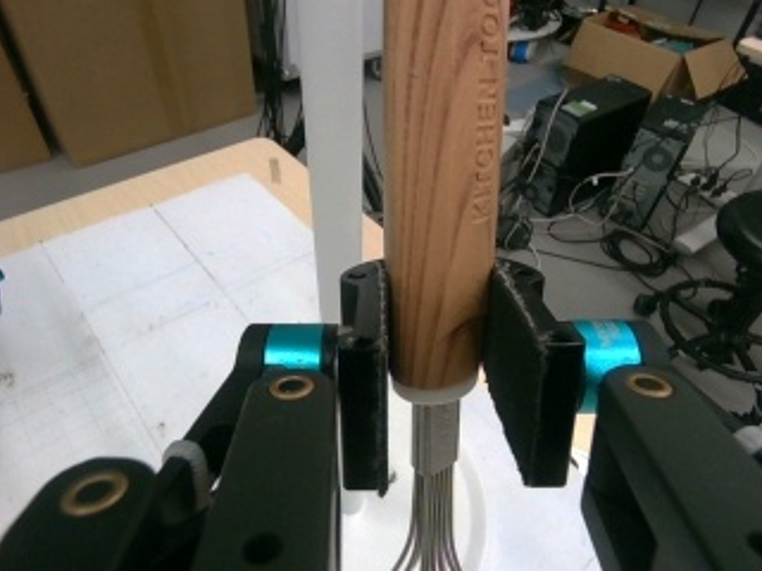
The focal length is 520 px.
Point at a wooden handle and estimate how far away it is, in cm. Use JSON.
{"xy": [444, 34], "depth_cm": 8.2}
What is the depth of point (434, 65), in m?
0.084
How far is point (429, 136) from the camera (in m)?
0.087
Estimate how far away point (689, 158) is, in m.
2.064
